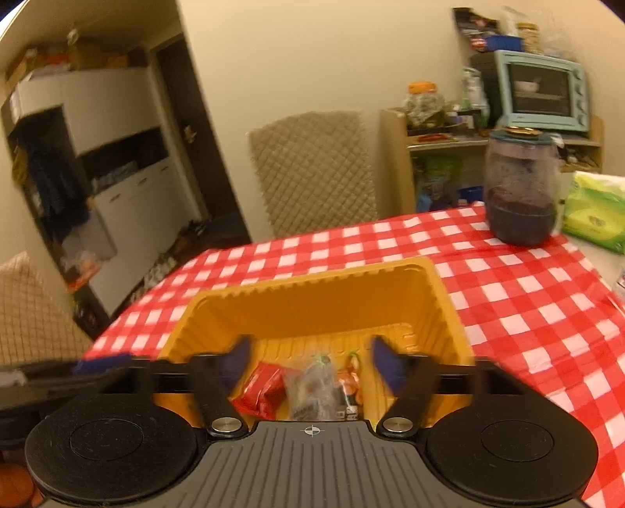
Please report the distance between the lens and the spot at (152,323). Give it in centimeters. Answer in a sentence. The distance from the camera to the spot at (152,323) is 42.1 centimetres.
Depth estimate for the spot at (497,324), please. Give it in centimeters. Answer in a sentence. The spot at (497,324) is at a depth of 26.3 centimetres.
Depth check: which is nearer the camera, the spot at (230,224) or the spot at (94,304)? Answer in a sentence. From the camera's viewpoint, the closer of the spot at (230,224) and the spot at (94,304) is the spot at (94,304).
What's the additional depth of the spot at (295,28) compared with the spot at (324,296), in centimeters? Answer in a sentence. Subtracting the depth of the spot at (324,296) from that of the spot at (295,28) gives 61.3 centimetres.
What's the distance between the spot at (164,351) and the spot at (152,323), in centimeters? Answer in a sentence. Going straight from the spot at (164,351) to the spot at (152,323) covers 19.8 centimetres.
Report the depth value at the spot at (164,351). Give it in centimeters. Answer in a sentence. The camera is separated from the spot at (164,351) by 25.8 centimetres.
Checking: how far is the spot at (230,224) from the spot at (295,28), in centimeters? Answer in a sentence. The distance from the spot at (230,224) to the spot at (295,28) is 228.6 centimetres.
